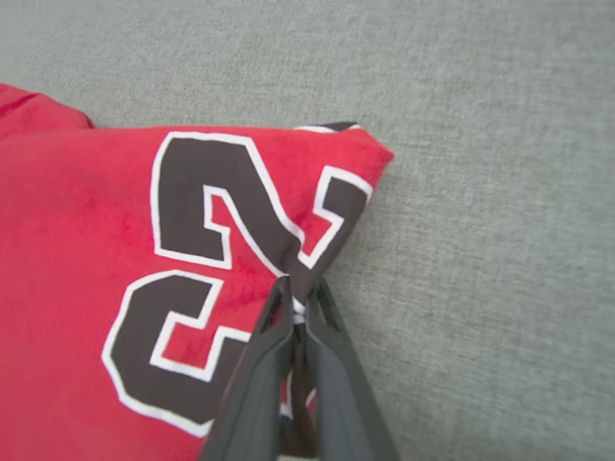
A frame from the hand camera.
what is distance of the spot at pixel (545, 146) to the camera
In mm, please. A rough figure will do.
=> 104
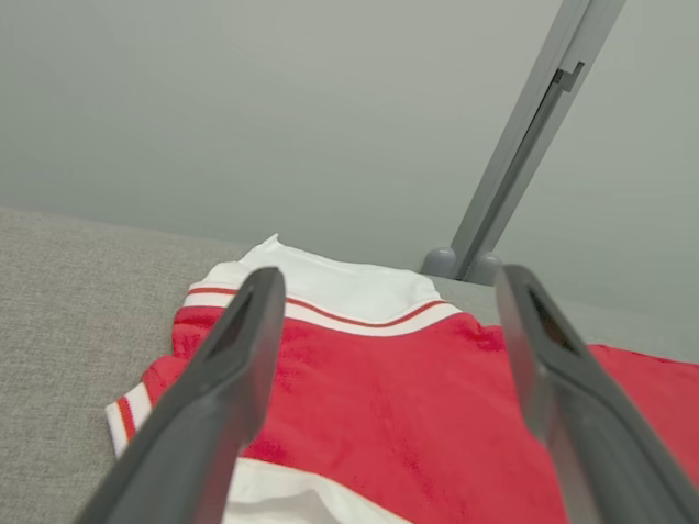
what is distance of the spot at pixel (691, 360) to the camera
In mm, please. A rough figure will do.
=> 370
